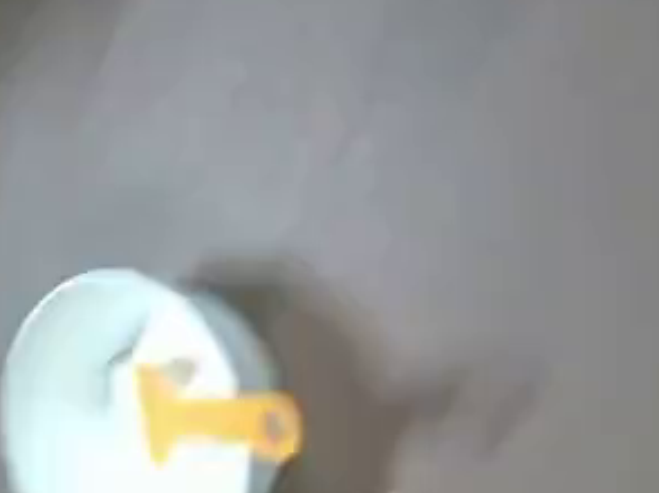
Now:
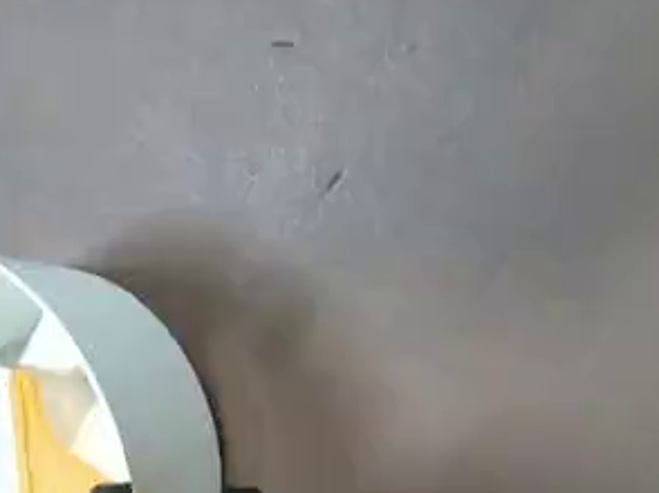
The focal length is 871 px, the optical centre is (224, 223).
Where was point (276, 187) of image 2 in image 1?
[303, 214]
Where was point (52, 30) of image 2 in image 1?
[140, 132]
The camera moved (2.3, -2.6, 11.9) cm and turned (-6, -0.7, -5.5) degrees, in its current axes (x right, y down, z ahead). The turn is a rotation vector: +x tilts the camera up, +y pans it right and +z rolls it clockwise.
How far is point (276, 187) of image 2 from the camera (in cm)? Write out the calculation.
In image 1: (303, 214)
Lens distortion: small
With the camera's turn undone = (303, 214) rotated by (6, 0.7, 5.5) degrees = (319, 131)
Disparity in y = 131 - 187 = -56 px
Pixels from centre = 131 - 223 = -92 px
Depth = (focal length * move down - pixels from centre * move ahead) / disparity = (871 * (-2.6) - (-92) * 11.9) / (-56) = (-2264.6 - (-1094.8)) / (-56) = -1169.8 / (-56) = 20.9 cm
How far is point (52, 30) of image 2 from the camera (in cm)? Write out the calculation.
In image 1: (140, 132)
Lens distortion: small
With the camera's turn undone = (140, 132) rotated by (6, 0.7, 5.5) degrees = (163, 31)
Disparity in x = 163 - 52 = 111 px
Pixels from centre = 163 - 224 = -61 px
Depth = (focal length * move right - pixels from centre * move ahead) / disparity = (871 * 2.3 - (-61) * 11.9) / 111 = (2003.3 - (-725.9)) / 111 = 2729.2 / 111 = 24.6 cm
